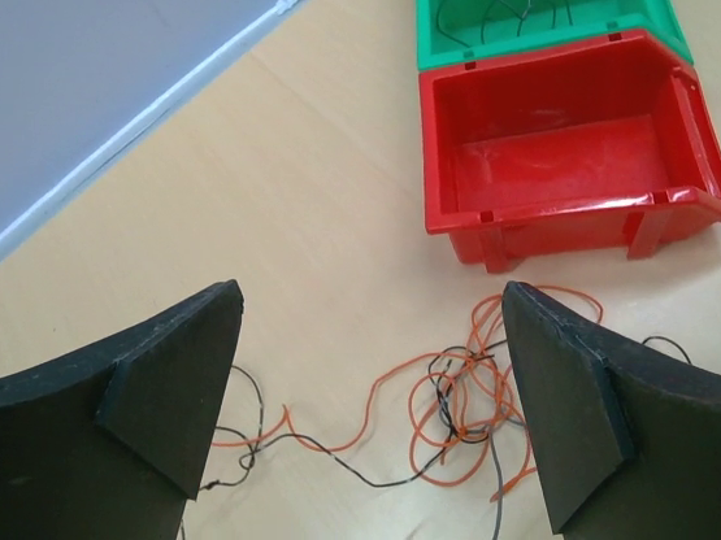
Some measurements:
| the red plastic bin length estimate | 18.1 centimetres |
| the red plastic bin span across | 12.7 centimetres |
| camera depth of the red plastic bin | 36.9 centimetres |
